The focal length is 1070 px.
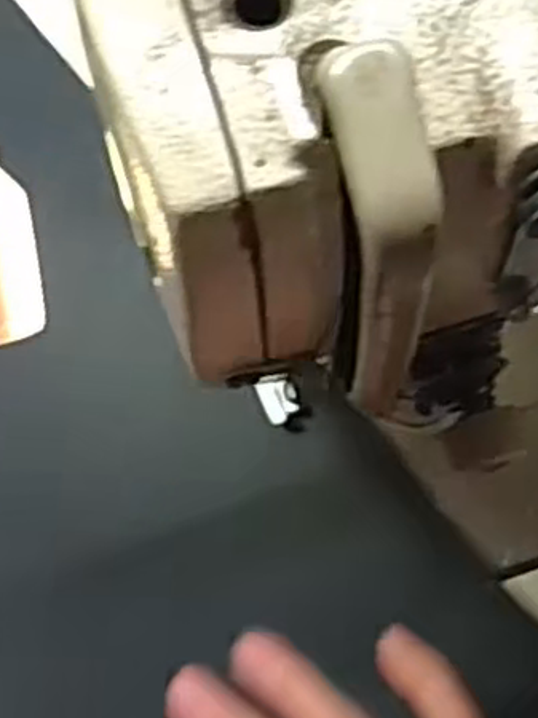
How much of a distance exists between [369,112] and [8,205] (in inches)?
4.68

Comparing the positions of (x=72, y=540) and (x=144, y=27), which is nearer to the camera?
(x=144, y=27)

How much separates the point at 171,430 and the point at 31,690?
0.305ft

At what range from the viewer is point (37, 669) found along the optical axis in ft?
1.196

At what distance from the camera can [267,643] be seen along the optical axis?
0.365m

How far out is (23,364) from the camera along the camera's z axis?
1.268 ft

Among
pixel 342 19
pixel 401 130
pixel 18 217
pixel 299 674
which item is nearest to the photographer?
pixel 401 130

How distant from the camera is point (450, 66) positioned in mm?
170

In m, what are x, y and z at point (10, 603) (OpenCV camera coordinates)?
(-0.084, 0.079, 0.369)

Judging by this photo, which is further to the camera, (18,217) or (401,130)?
(18,217)

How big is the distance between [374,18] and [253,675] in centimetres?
24.7

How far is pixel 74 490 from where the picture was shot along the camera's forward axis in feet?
1.235

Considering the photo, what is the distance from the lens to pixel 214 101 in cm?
16.7

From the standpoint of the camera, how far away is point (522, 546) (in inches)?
15.00

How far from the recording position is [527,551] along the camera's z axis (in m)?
0.380

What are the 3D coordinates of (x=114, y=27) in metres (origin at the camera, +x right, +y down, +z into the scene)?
(-0.025, -0.054, 0.170)

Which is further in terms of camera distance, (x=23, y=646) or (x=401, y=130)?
(x=23, y=646)

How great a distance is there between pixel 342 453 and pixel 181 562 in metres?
0.067

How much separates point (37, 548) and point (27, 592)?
1.4cm

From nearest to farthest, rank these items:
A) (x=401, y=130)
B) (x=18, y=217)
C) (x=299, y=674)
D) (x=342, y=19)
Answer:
(x=401, y=130) → (x=342, y=19) → (x=18, y=217) → (x=299, y=674)

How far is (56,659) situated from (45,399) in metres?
0.085

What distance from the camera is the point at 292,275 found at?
0.719ft

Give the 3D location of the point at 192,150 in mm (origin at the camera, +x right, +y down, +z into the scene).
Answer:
(-12, -33, 166)
